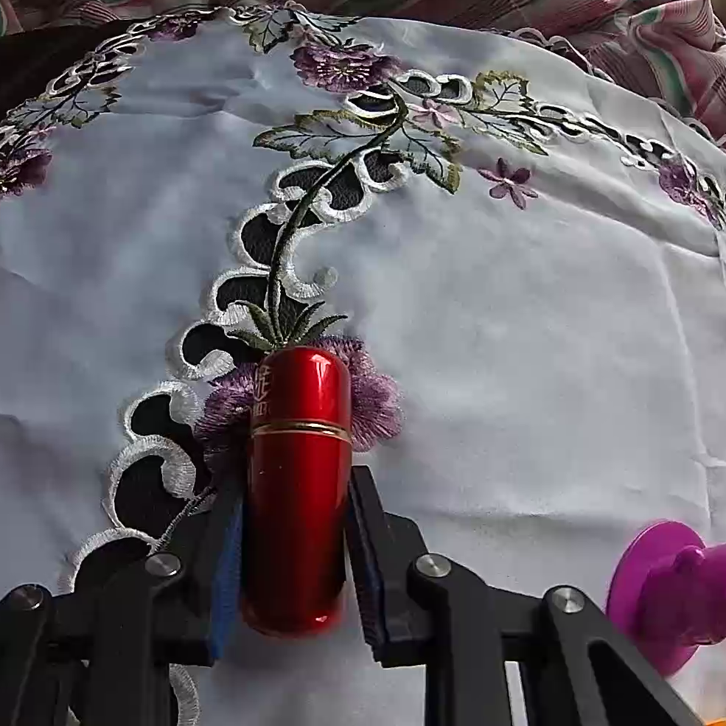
Q: Quick check: width of the red lipstick-like tube at pixel (299, 447)?
A: 0.023 meters.
Q: distance camera the embroidered white cloth at pixel (610, 334)
A: 0.144 meters.
Q: Estimate the camera's range to the red lipstick-like tube at pixel (299, 447).
A: 0.103 meters.
